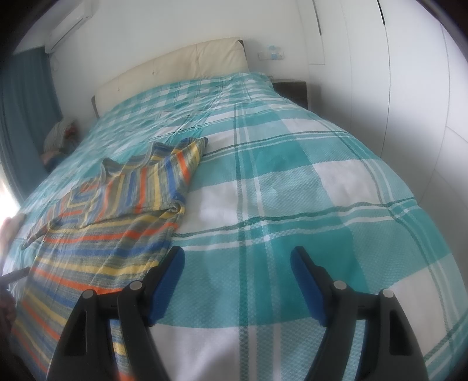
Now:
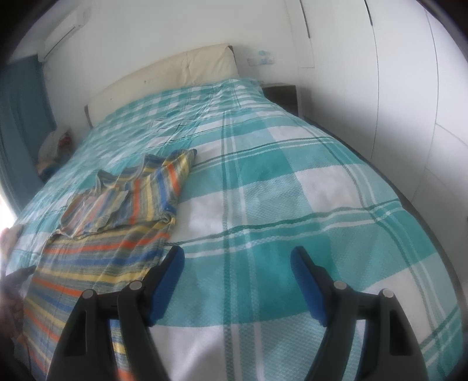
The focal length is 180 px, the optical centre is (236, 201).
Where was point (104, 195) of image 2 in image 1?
[109, 184]
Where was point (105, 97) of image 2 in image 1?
[112, 88]
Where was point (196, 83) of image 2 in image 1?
[205, 76]
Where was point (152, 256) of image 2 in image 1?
[159, 247]
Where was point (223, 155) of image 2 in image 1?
[236, 145]
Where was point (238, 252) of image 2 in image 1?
[255, 245]
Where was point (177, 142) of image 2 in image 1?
[186, 132]
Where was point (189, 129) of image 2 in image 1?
[199, 120]
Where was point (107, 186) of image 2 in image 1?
[112, 174]
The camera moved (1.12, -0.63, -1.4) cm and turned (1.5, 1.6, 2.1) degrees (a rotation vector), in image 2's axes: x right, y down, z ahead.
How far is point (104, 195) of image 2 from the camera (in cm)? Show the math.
Same point in image 1: (109, 184)
Lens distortion: too large to triangulate
Depth by eye ≈ 29.6 cm
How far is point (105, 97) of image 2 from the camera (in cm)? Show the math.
Same point in image 1: (112, 88)
Lens distortion: too large to triangulate
Depth by eye ≈ 120.4 cm
